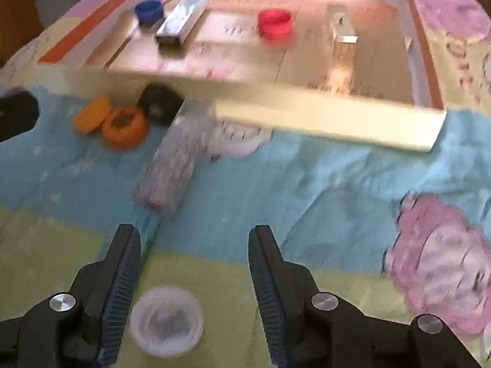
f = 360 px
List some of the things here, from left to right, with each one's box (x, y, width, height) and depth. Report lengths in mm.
1. orange bottle cap: [72, 97, 41, 38]; 241 mm
2. orange bottle cap: [101, 107, 47, 44]; 226 mm
3. white round cap: [130, 285, 73, 73]; 145 mm
4. red bottle cap: [258, 9, 35, 31]; 282 mm

